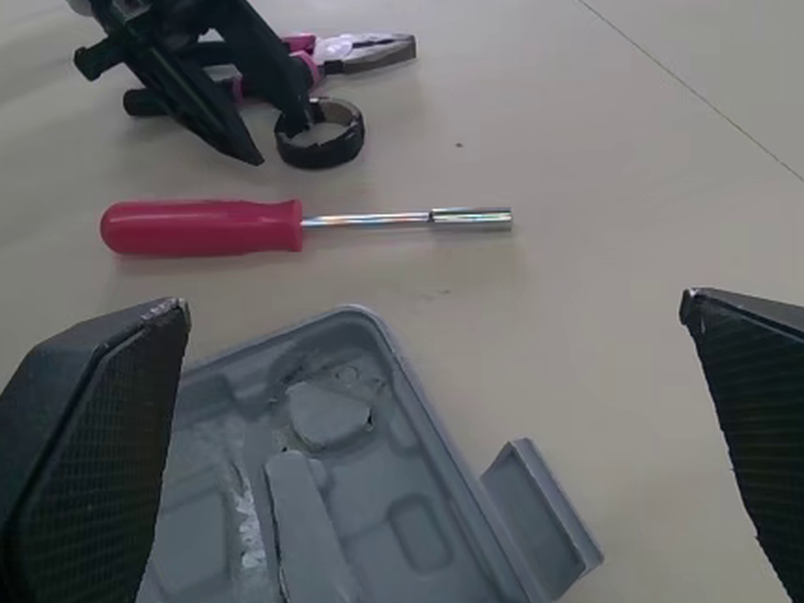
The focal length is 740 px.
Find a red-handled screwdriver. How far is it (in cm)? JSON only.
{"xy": [135, 228], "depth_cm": 30.7}
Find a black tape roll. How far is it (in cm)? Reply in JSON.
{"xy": [331, 111], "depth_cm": 36.0}
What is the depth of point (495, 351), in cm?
26.6
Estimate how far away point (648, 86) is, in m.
0.36
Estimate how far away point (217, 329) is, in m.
0.29
